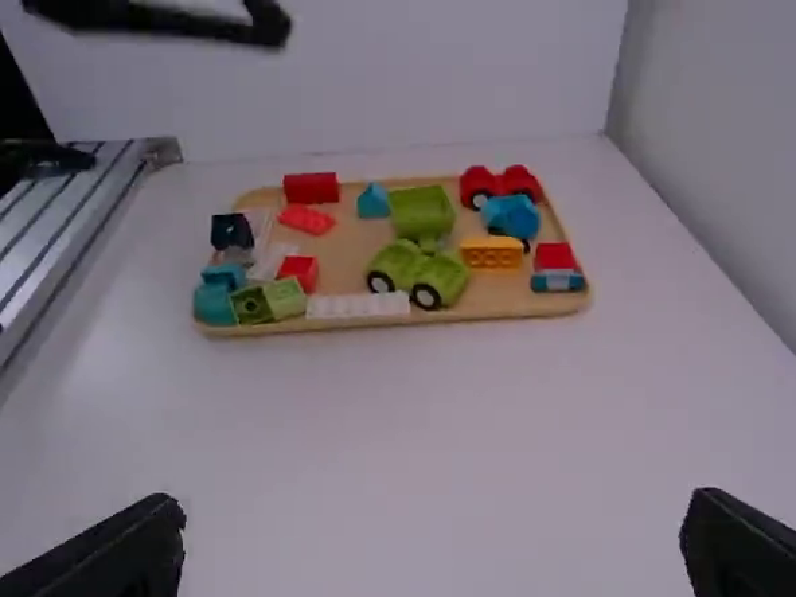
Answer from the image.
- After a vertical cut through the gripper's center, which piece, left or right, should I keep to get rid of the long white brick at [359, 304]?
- Right.
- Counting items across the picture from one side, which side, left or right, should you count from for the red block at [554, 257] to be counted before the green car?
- Right.
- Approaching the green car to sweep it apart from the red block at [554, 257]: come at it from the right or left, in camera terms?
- Right.
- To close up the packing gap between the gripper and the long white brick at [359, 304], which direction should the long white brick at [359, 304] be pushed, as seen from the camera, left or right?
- Right.
